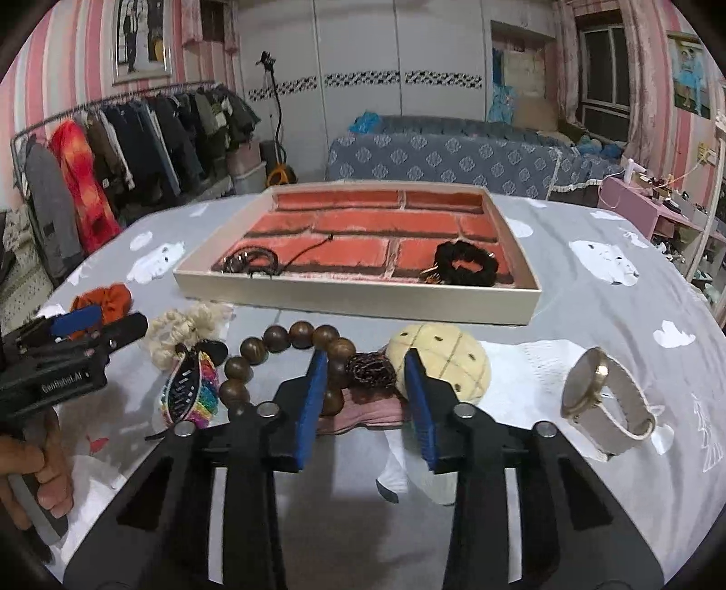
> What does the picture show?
A gripper reaches over a table holding hair scrunchies, a bracelet of brown beads, a watch and a shallow brick-patterned box, in a room with a rack of clothes and a sofa behind.
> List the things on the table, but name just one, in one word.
Watch
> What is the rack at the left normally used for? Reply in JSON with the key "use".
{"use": "hanging clothes"}
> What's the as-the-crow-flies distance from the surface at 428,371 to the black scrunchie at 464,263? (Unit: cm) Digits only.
16
